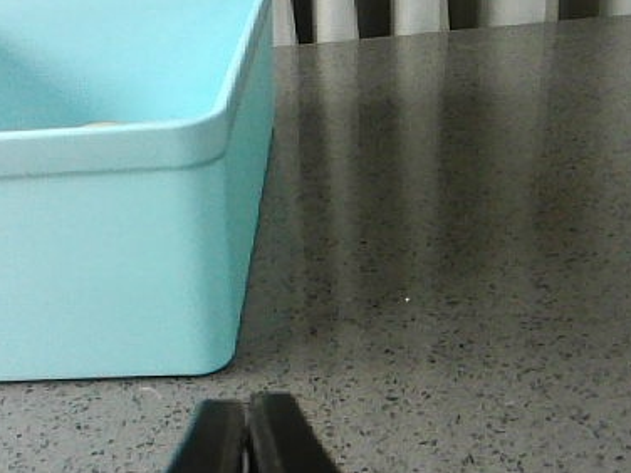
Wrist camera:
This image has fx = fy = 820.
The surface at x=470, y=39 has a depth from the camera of 71.8 cm.
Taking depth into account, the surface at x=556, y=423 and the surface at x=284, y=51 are 52.7 cm apart.
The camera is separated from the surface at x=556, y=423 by 27.7 cm.
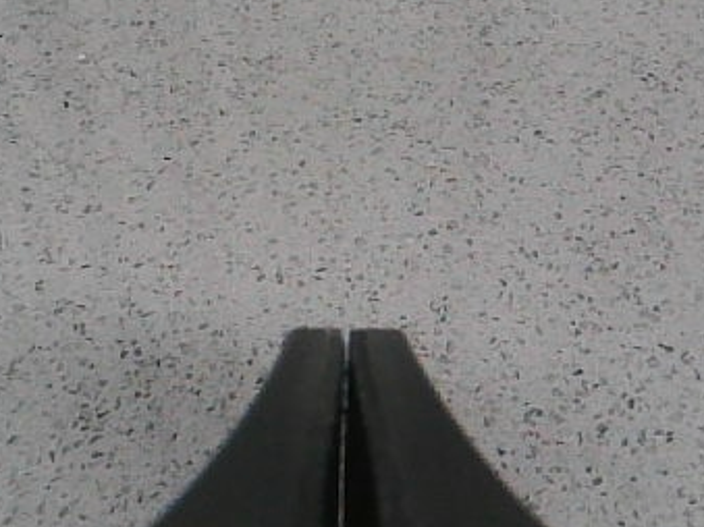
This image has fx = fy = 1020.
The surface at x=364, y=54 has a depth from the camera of 35.2 cm.
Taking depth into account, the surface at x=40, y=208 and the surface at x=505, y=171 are 14.3 cm apart.
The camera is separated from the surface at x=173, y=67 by 34.9 cm.
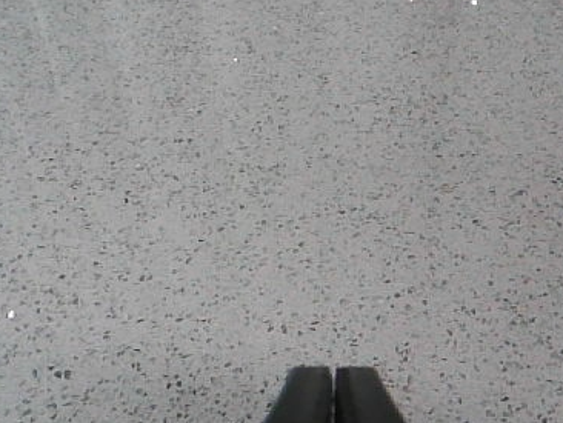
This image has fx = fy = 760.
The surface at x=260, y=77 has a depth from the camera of 41.1 cm.
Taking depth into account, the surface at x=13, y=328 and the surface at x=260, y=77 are 18.6 cm apart.
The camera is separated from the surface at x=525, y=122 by 37.3 cm.
